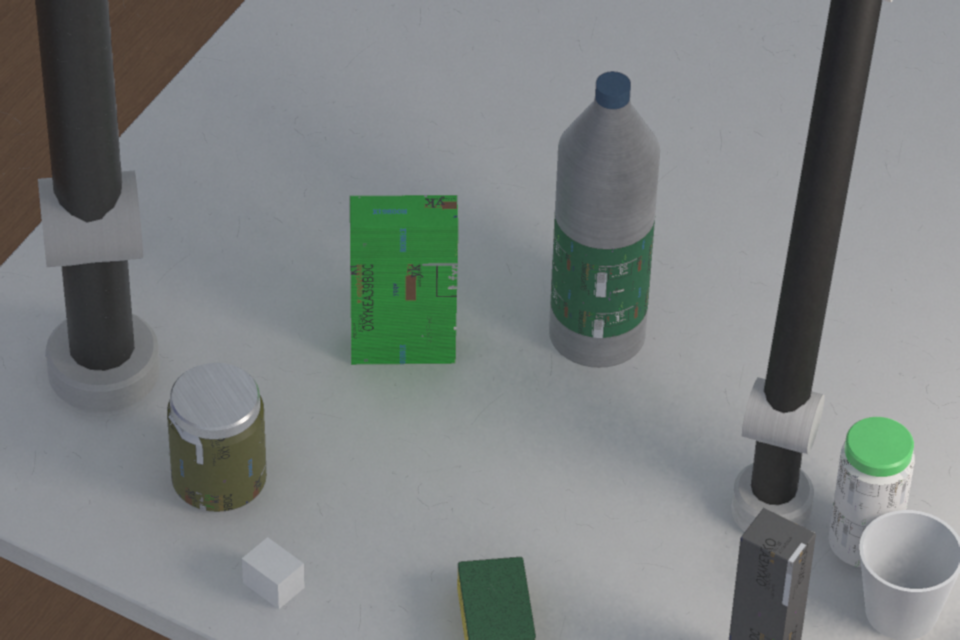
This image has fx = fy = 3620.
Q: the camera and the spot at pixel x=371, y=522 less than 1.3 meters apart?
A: Nope
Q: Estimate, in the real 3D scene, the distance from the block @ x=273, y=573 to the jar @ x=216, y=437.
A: 0.12 meters
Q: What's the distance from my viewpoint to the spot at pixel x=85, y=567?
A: 3.08 meters
